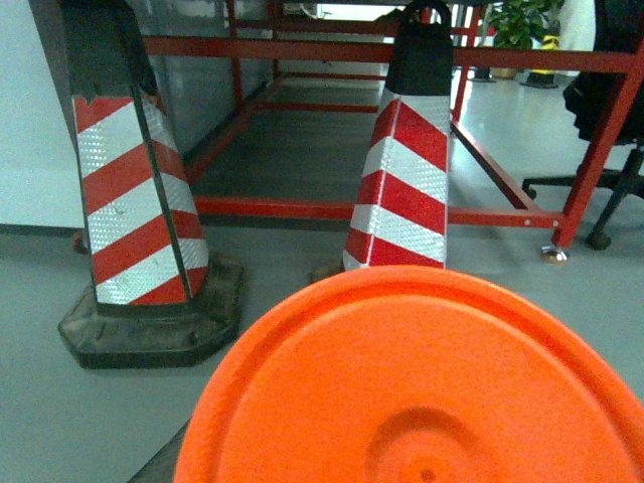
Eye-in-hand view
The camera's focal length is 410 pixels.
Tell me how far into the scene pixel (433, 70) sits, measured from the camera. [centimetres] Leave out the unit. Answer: 70.1
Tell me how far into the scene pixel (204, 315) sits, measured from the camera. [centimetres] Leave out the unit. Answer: 87.0
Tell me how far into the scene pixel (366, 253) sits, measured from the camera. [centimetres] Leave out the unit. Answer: 83.9
